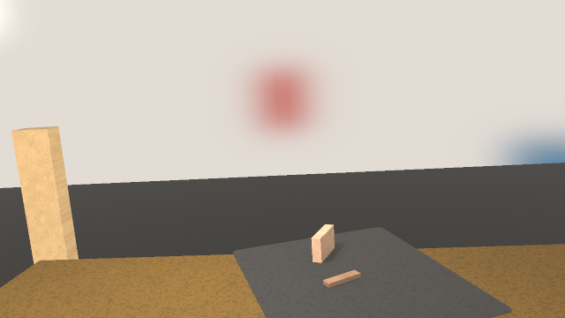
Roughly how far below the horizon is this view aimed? 11 deg
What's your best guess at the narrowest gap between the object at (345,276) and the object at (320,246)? 8.2 centimetres
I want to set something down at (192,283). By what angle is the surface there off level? 0 deg
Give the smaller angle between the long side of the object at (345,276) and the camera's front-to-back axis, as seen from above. 61 deg
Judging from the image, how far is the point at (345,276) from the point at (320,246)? 10.2 centimetres
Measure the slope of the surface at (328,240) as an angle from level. 90 deg
